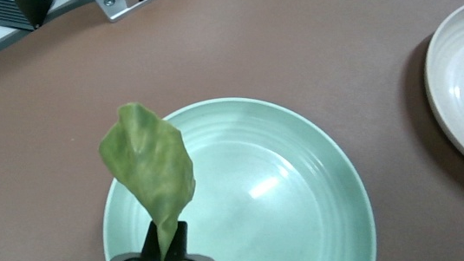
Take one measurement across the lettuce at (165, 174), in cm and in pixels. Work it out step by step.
Actual size ≈ 2.9 cm
Edges: (131, 193), (191, 160)
Size in pixels = sqrt((191 - 131)^2 + (193 - 160)^2) = 68 px
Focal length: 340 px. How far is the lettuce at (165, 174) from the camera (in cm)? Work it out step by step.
Depth = focal length * actual size / size in pixels = 340 * 2.9 / 68 = 14.5 cm
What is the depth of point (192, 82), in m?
0.312
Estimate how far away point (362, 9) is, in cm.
33.5
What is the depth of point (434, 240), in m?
0.257
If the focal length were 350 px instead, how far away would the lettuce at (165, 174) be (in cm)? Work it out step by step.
Depth = focal length * actual size / size in pixels = 350 * 2.9 / 68 = 14.9 cm
